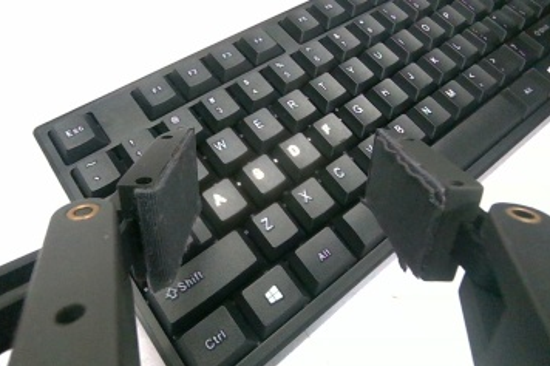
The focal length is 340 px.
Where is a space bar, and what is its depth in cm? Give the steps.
Position in the image: (488, 124)
Edge pixels: (469, 116), (493, 144)
Size in pixels = sqrt((493 - 469)^2 + (144 - 116)^2) = 37 px
Actual size: about 1.7 cm
Distance = focal length * actual size / size in pixels = 340 * 1.7 / 37 = 15.6 cm
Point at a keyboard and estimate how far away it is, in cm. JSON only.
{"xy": [453, 73], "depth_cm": 17.0}
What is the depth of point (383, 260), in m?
0.130
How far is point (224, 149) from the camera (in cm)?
13.6
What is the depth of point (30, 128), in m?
0.157
